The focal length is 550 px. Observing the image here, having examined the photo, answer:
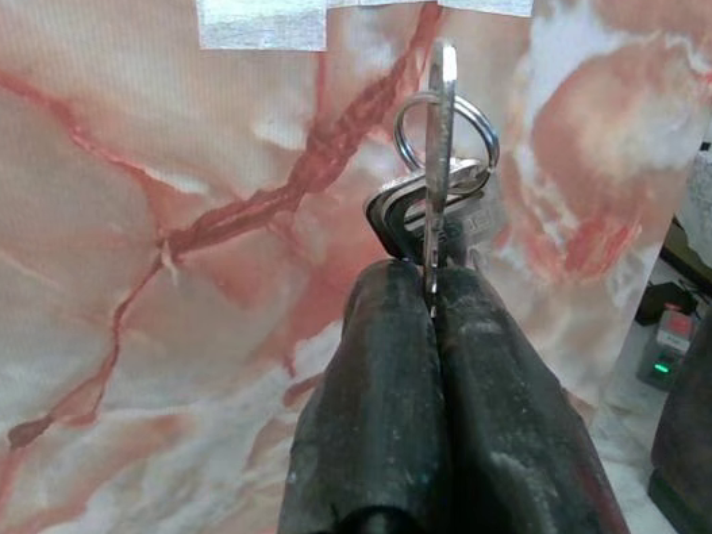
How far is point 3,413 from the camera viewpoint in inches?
6.68

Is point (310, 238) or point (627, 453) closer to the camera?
point (310, 238)

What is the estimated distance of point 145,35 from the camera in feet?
0.434

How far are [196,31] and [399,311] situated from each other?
10.1cm

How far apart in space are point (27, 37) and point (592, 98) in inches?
6.78

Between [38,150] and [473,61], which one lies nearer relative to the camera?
[38,150]

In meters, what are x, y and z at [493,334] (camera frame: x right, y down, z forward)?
(0.018, 0.009, 0.069)

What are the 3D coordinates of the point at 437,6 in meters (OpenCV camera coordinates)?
(0.023, -0.075, 0.153)

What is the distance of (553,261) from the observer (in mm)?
229

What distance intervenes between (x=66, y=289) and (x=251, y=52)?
0.276ft

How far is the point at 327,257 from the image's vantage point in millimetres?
185

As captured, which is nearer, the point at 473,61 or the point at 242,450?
the point at 473,61

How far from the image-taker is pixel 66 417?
7.04 inches

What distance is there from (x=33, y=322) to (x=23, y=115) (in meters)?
0.059

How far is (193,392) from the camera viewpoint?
193mm

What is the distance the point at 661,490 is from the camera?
0.956 m

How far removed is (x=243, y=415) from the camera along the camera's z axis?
20.8 centimetres
